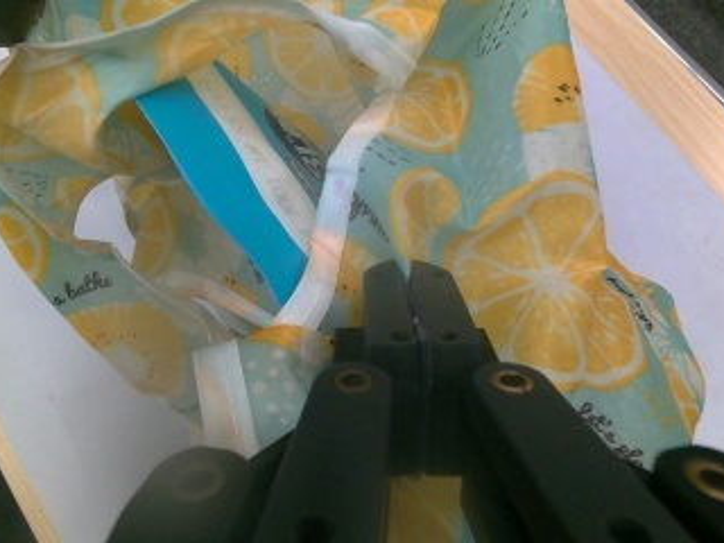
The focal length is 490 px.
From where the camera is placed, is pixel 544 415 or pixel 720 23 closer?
pixel 544 415

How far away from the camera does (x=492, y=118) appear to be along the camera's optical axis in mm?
102

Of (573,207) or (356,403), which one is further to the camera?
(573,207)

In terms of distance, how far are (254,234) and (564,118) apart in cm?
6.4

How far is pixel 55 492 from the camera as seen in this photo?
1.036 ft

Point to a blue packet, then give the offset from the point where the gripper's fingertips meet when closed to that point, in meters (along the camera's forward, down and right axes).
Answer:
(225, 170), offset (-0.020, -0.025, -0.034)

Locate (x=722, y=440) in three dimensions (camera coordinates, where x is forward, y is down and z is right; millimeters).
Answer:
(323, 112, 239)

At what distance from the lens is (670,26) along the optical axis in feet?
3.731

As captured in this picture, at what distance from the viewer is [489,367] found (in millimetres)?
73

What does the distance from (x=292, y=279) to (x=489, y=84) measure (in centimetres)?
5.9

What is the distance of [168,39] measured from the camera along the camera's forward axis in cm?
8.6

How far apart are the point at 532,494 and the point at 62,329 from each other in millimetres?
363

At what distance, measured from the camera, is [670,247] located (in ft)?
1.150

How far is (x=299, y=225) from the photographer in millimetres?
94

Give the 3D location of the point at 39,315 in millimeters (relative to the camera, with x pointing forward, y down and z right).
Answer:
(339, 31, -224)

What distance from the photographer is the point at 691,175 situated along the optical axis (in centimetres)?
36.3

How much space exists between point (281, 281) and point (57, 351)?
312mm

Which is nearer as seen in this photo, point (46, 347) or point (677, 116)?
point (46, 347)
